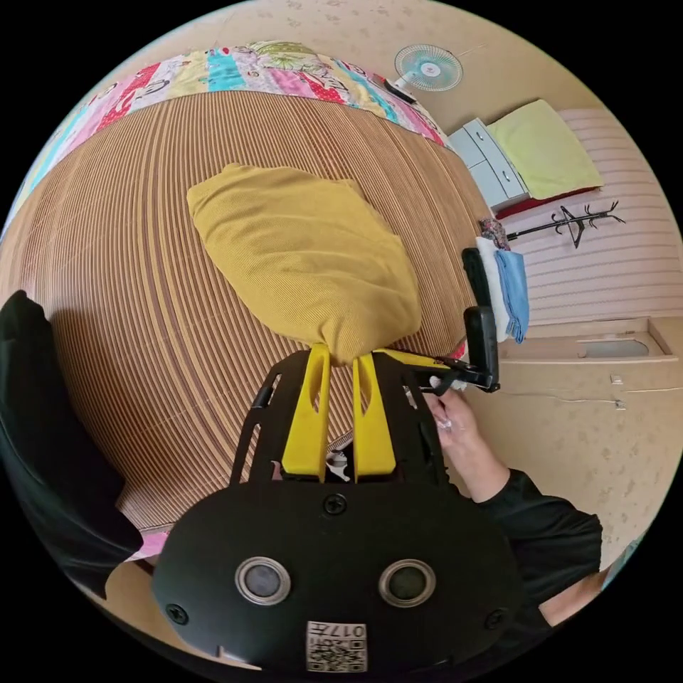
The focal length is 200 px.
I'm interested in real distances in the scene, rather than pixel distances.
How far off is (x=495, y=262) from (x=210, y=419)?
2.662 ft

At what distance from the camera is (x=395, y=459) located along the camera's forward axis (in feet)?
0.21

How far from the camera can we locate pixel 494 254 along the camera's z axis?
0.51m

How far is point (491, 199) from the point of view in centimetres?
113.9

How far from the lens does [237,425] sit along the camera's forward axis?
213 mm

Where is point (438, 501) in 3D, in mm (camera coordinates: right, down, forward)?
(28, 46, 45)

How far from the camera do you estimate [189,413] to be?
185mm

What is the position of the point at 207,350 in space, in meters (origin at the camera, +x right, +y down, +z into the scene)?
(-0.161, 0.003, 0.201)

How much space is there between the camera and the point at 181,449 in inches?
6.85

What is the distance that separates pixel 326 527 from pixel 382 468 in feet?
0.09

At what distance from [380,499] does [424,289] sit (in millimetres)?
430

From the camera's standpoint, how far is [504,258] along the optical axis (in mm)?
511

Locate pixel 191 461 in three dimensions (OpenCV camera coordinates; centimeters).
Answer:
(-18.8, 13.8, 17.7)

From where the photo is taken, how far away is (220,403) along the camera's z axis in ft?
0.67

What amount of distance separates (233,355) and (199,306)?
0.236ft

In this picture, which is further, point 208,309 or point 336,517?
point 208,309

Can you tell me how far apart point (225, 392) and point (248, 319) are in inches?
3.62

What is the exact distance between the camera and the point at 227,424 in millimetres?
207

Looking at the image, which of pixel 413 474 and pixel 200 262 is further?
pixel 200 262
